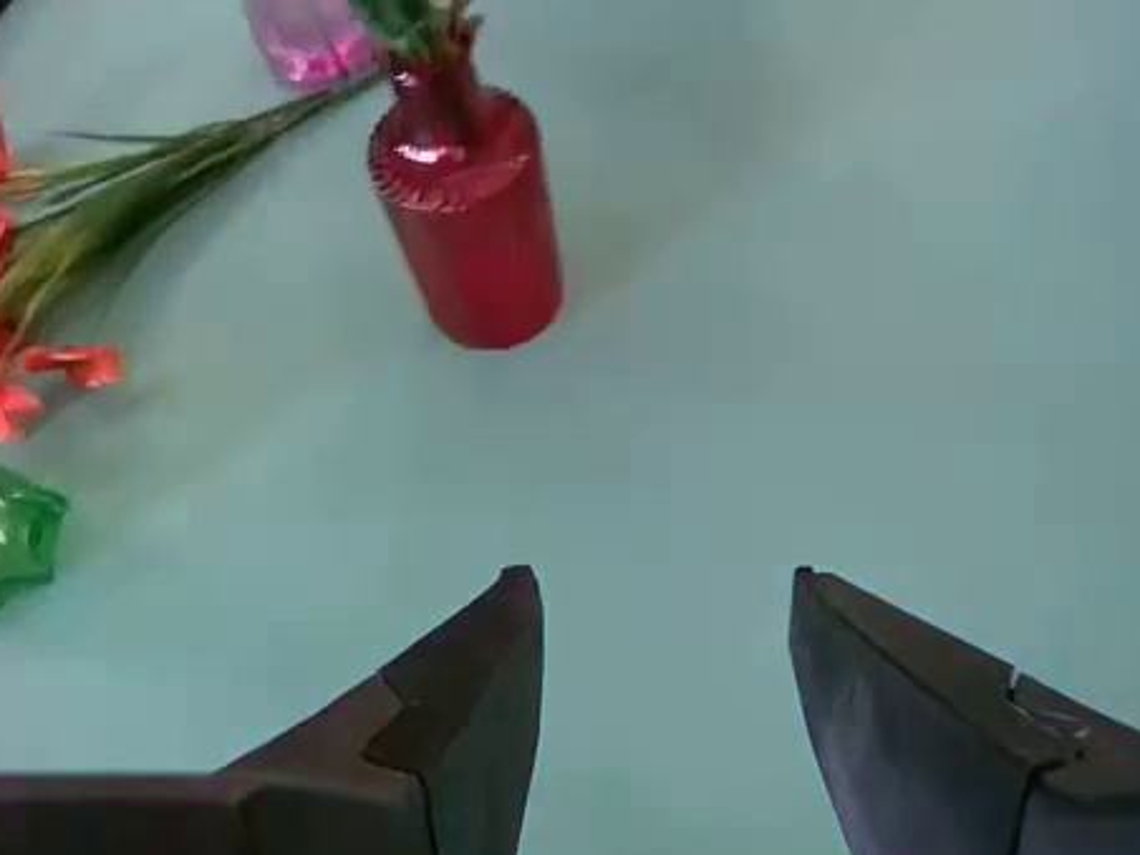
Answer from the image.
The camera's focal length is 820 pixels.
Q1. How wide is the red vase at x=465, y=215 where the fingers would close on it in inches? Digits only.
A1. 2.2

